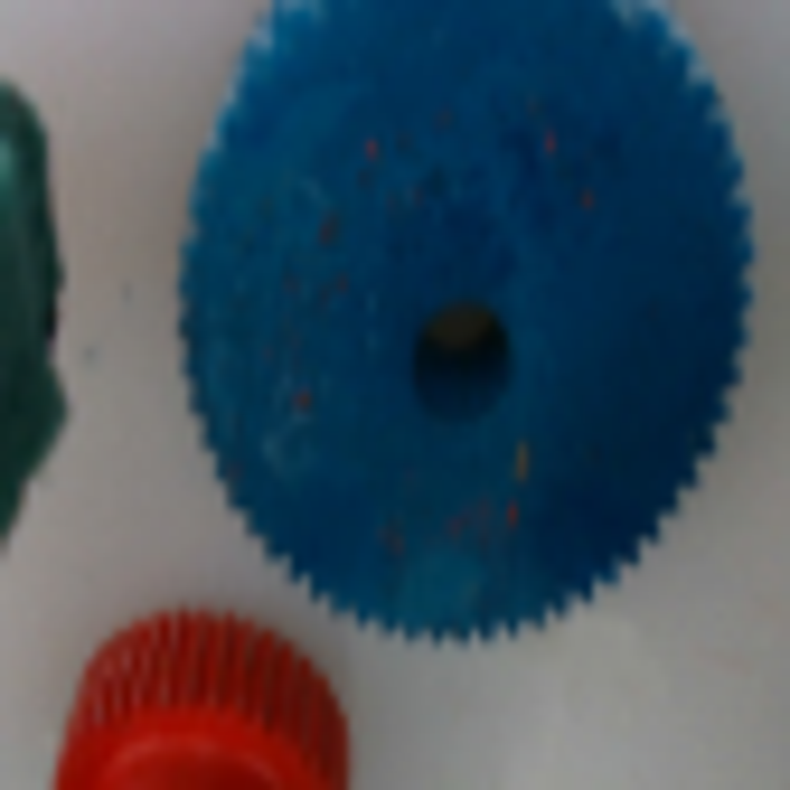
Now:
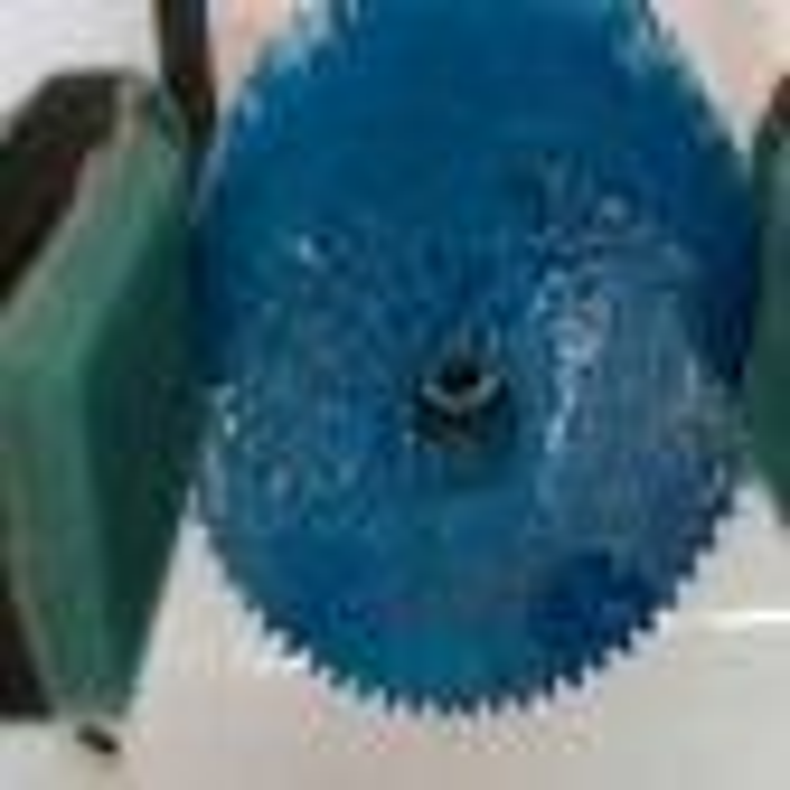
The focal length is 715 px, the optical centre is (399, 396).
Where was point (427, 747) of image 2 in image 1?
out of view
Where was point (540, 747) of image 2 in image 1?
out of view
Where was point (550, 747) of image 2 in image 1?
out of view
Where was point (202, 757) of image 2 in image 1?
out of view
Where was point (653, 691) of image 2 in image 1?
out of view
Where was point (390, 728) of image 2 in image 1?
out of view
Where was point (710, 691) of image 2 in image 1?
out of view
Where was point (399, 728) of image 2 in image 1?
out of view
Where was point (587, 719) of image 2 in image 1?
out of view
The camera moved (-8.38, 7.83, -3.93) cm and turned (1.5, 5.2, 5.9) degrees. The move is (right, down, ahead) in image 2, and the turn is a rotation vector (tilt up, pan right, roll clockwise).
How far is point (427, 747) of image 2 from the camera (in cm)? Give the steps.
In image 1: out of view, so can't triangulate
Depth ≈ 36.7 cm
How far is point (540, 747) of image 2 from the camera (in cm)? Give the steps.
In image 1: out of view, so can't triangulate
Depth ≈ 36.7 cm
